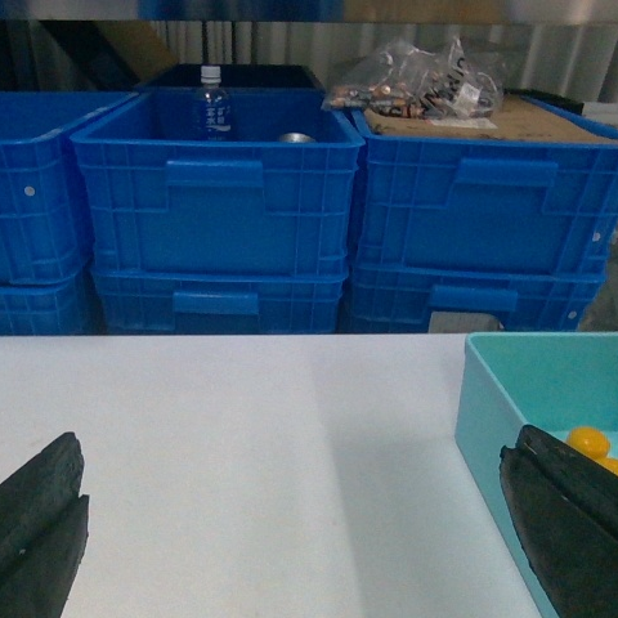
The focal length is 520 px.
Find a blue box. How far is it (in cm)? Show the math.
Location: (251, 205)
Edges: (86, 181), (351, 184)
Size in pixels = √((351 − 86)² + (184 − 181)²) = 265 px
Physical size ≈ 29.1 cm
Distance = focal length × physical size ÷ size in pixels = 520 × 29.1 ÷ 265 = 57.1 cm
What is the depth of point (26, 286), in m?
0.592
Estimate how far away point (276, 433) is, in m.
0.467
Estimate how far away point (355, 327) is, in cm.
70.7
